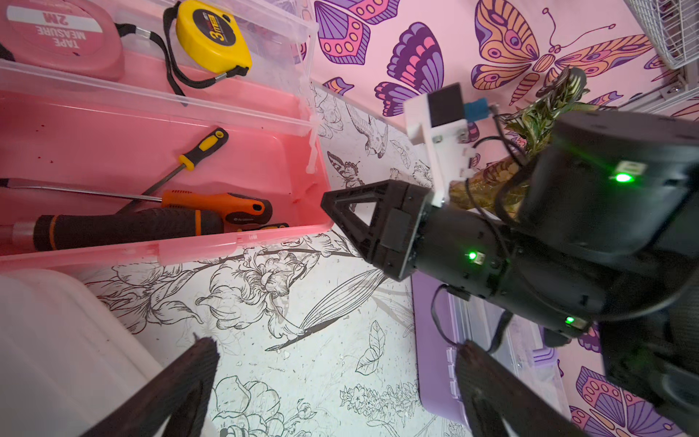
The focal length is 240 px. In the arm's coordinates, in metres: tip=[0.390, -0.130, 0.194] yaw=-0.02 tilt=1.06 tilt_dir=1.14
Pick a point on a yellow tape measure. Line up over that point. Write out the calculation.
Yellow tape measure: at (207, 29)
Where the gripper would land: (226, 347)
Error right in the picture ≈ -0.083 m
Error up in the picture ≈ 0.226 m
Picture right, in the arm's axes = (cos(yaw), sin(yaw)) = (cos(-0.02), sin(-0.02)) = (1.000, -0.020)
Picture up, in the arm's axes = (-sin(yaw), cos(yaw)) = (0.020, 1.000)
Move = error right · picture right + error up · picture up = -0.083 · (1.000, -0.020) + 0.226 · (0.020, 1.000) = (-0.078, 0.228) m
New position = tip + move = (0.390, -0.130) + (-0.078, 0.228) = (0.312, 0.098) m
Length of the move = √((-0.078)² + 0.228²) = 0.241 m
Lined up to begin with (within 0.02 m)? 0.241 ≥ 0.02, so no
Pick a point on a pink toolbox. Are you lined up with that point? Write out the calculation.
Pink toolbox: at (95, 134)
Where the gripper would land: (226, 347)
Error right in the picture ≈ -0.145 m
Error up in the picture ≈ 0.164 m
Picture right, in the arm's axes = (cos(yaw), sin(yaw)) = (cos(-0.02), sin(-0.02)) = (1.000, -0.020)
Picture up, in the arm's axes = (-sin(yaw), cos(yaw)) = (0.020, 1.000)
Move = error right · picture right + error up · picture up = -0.145 · (1.000, -0.020) + 0.164 · (0.020, 1.000) = (-0.142, 0.167) m
New position = tip + move = (0.390, -0.130) + (-0.142, 0.167) = (0.248, 0.037) m
Length of the move = √((-0.142)² + 0.167²) = 0.219 m
Lined up (within 0.02 m)? 0.219 ≥ 0.02, so no
